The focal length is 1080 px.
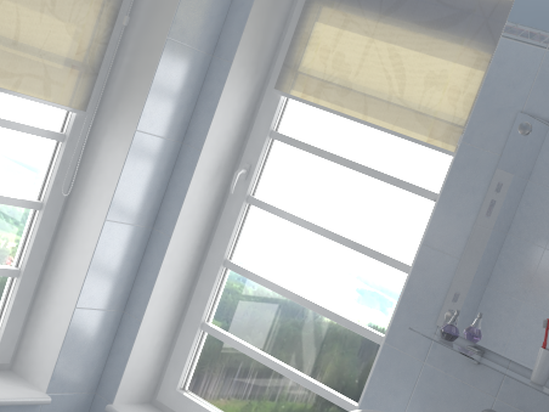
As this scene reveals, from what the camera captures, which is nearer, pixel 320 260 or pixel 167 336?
pixel 320 260

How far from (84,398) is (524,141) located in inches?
74.4

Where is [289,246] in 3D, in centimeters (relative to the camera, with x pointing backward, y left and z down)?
(-387, -5, 14)

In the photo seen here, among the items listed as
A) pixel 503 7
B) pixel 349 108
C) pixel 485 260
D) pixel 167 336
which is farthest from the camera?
pixel 167 336

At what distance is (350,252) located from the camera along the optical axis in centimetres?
372

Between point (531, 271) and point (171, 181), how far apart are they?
1.43 metres

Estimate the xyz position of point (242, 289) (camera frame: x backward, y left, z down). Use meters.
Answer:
(-3.97, 0.12, 0.31)

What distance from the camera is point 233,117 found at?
396 centimetres

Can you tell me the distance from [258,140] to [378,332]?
2.85ft

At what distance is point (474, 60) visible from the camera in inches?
138

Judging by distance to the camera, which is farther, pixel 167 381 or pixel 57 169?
pixel 167 381

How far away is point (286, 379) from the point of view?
3802 mm

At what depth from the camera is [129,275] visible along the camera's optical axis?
3964 millimetres

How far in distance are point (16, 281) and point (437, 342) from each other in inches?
62.4

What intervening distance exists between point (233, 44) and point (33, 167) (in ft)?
2.72

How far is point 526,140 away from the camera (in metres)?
3.17

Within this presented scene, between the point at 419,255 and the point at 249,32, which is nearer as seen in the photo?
the point at 419,255

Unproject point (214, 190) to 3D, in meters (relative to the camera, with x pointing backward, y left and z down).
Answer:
(-4.02, 0.22, -0.06)

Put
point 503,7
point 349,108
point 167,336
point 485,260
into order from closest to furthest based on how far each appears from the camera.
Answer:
point 485,260 < point 503,7 < point 349,108 < point 167,336

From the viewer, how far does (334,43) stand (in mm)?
3835

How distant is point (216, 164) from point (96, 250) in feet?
1.81

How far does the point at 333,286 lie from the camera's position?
147 inches

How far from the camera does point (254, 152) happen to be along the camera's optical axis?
399 centimetres
